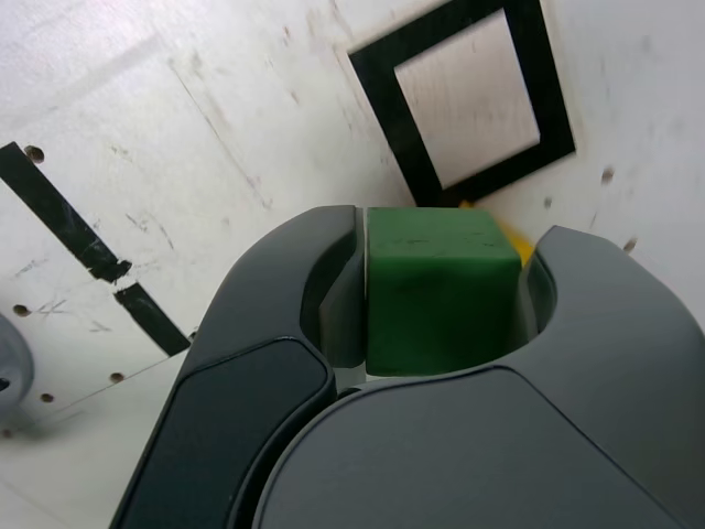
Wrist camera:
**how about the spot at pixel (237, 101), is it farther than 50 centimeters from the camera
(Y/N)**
N

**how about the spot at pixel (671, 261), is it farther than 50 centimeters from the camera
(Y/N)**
N

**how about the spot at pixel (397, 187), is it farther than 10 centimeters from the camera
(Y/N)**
Y

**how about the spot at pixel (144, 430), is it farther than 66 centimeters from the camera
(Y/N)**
N

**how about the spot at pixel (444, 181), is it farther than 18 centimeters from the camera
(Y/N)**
Y

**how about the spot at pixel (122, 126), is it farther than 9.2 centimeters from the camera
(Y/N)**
Y

